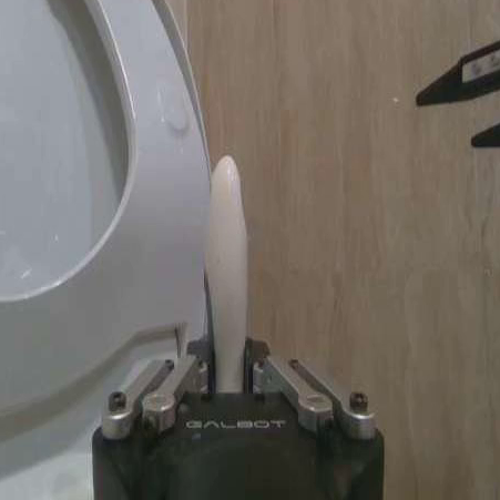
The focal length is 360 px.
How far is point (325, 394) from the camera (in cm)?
12.9
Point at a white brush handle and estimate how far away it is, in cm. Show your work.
Pixel: (224, 274)
Edges: (206, 274), (247, 274)
Size in the image = 247 - 206 = 41 px
Physical size ≈ 1.9 cm
Depth = focal length · physical size / size in the image = 360 · 1.9 / 41 = 16.7 cm
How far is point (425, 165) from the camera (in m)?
0.496
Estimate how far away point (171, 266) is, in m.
0.324
